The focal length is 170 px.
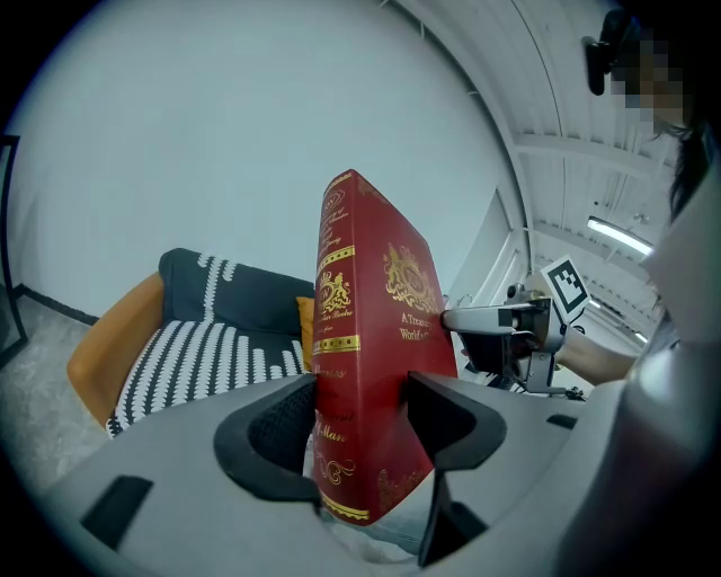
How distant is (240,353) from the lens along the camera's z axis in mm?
597

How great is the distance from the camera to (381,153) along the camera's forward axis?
2.663 feet

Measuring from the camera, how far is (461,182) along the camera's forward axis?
114.5cm

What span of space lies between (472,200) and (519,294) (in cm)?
159.3

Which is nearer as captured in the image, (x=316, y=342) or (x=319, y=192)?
(x=316, y=342)

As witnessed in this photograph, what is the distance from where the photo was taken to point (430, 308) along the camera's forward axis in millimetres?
162

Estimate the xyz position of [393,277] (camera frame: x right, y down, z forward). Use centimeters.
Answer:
(2.5, -1.0, 13.3)

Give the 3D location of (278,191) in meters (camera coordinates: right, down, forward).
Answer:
(-0.394, -0.470, 0.693)

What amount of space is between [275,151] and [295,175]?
149 millimetres

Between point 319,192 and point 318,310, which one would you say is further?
point 319,192

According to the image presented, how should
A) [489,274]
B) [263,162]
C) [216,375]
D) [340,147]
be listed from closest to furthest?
[216,375] → [263,162] → [340,147] → [489,274]

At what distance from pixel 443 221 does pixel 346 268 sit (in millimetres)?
1409

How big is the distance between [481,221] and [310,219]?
5.545 feet

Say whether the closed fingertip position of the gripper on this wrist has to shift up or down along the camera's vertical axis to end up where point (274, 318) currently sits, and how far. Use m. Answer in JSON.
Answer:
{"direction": "down", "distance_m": 0.095}

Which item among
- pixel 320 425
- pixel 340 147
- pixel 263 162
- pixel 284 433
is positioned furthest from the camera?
pixel 340 147

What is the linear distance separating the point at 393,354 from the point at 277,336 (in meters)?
0.875

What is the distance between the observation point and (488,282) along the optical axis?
249.9 centimetres

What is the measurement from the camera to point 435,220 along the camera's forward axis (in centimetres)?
119.3

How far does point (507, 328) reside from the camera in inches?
5.67

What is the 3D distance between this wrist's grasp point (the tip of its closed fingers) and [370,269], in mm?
68

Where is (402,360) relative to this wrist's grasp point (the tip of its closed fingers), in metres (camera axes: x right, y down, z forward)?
(0.022, -0.002, 0.008)

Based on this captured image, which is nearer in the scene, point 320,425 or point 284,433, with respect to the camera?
point 284,433

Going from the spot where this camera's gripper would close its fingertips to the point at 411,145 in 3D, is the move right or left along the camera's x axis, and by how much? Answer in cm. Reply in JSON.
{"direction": "right", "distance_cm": 30.1}

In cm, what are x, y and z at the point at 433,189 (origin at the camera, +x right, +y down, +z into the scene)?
(50.6, -71.8, 106.3)

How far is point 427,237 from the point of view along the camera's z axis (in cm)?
122.8

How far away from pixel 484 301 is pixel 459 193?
7.583 ft

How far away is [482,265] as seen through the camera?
7.081 feet
